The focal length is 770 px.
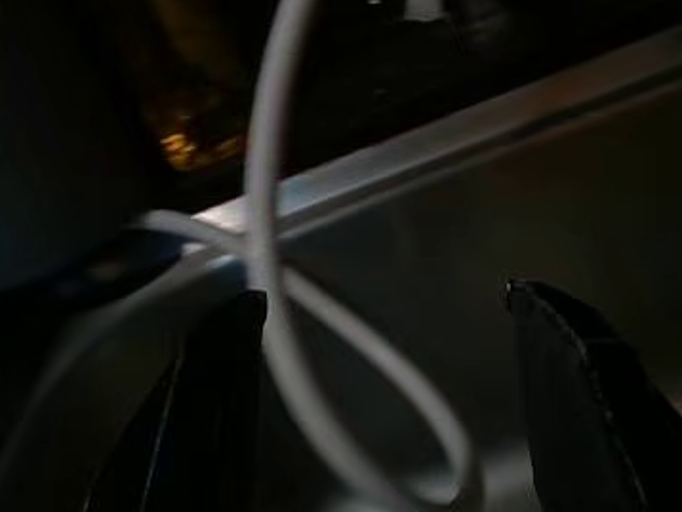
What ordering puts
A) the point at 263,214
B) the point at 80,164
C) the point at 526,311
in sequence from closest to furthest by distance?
1. the point at 526,311
2. the point at 263,214
3. the point at 80,164

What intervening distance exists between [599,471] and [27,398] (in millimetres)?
305

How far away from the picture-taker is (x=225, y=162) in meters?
0.399

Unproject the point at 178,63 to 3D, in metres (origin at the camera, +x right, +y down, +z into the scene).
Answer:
(-0.082, -0.098, 0.379)

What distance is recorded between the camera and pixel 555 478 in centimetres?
9.0

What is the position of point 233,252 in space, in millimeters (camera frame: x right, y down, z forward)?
(-52, -3, 369)

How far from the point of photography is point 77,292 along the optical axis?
0.385 meters

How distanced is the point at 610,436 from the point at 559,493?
0.015m

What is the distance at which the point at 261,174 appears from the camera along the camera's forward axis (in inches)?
9.53

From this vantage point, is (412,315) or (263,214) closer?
(263,214)

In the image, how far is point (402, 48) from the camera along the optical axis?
41.6cm

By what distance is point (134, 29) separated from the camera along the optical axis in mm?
368

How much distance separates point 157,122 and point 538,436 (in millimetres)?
333

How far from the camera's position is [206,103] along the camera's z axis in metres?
0.391

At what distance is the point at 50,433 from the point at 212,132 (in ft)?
0.545

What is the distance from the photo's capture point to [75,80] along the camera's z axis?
0.353 meters

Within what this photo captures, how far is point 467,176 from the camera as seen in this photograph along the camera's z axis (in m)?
0.365

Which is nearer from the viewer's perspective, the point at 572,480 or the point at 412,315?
the point at 572,480

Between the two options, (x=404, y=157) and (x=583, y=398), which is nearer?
(x=583, y=398)

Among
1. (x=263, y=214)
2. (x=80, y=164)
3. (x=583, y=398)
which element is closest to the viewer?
(x=583, y=398)

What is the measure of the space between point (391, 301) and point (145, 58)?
0.172 metres

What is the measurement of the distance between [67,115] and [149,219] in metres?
0.065

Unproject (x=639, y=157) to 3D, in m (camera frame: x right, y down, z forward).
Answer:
(0.140, -0.047, 0.358)
